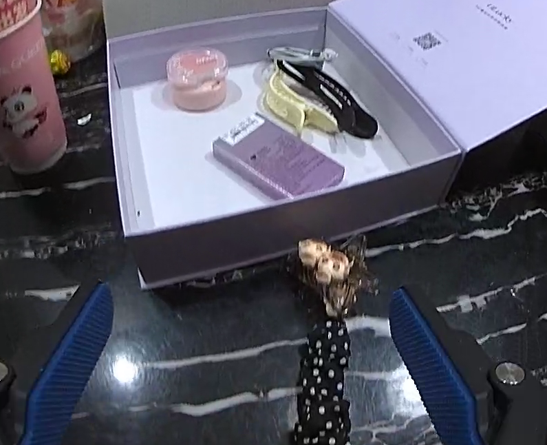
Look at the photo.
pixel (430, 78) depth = 29.8cm
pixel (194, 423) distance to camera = 21.2cm
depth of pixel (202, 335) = 24.4cm
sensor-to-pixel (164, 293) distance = 25.9cm
